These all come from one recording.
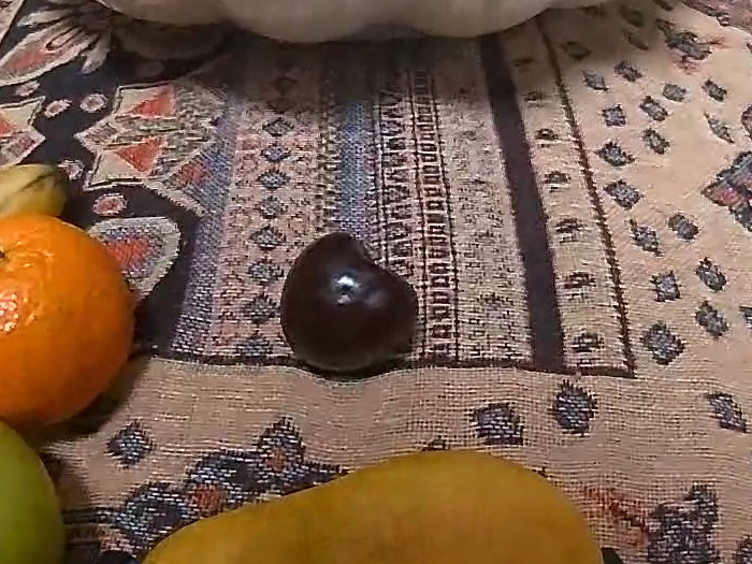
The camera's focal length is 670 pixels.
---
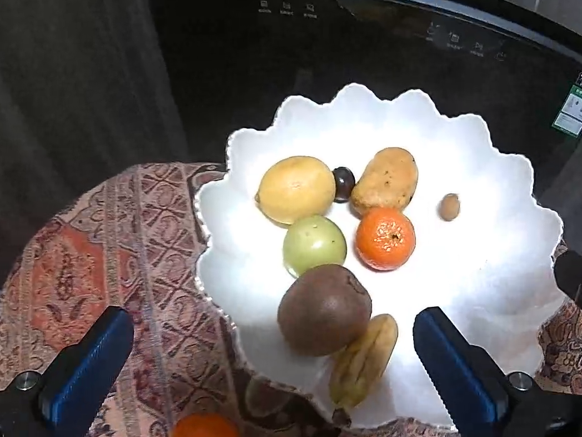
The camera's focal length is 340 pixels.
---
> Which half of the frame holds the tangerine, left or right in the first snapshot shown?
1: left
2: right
1: left
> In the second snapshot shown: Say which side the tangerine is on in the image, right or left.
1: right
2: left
1: right
